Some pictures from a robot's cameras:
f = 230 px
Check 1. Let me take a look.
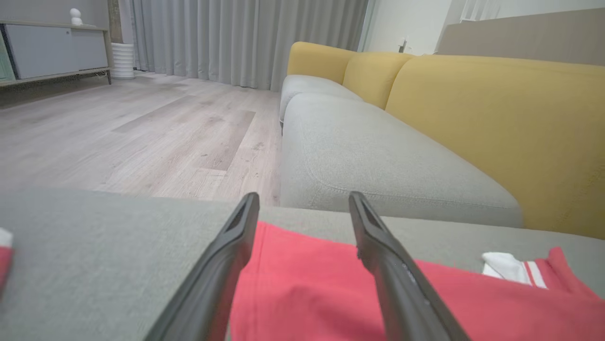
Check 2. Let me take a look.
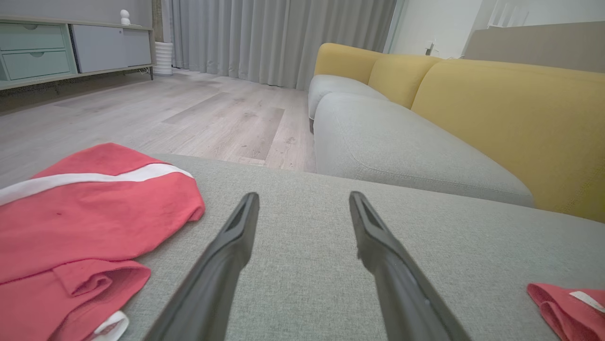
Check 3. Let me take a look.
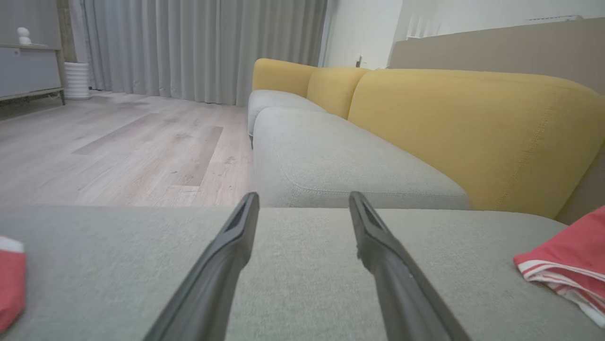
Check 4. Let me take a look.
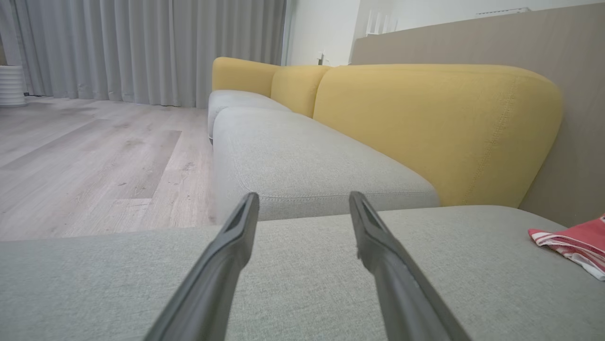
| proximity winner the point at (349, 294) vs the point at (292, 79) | point at (349, 294) |
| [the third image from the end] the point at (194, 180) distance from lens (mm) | 295 |
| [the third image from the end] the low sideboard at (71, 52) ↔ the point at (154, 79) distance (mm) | 1068 |
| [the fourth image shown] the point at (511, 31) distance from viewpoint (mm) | 754 |
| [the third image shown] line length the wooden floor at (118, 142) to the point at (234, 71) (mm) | 2177 |
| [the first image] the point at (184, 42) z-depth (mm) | 2990 |
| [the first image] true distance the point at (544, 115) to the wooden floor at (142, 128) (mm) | 1792 |
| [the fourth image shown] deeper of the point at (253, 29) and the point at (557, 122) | point at (253, 29) |
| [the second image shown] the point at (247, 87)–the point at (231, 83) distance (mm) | 272 |
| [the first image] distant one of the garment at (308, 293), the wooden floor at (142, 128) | wooden floor |
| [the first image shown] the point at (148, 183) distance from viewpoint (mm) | 922 |
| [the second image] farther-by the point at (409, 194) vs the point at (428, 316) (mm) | 340 |
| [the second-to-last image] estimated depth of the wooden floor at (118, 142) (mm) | 1432 |
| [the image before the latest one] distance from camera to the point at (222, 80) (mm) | 3195 |
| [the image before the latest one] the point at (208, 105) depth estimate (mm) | 3021 |
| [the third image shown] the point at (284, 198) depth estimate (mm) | 528 |
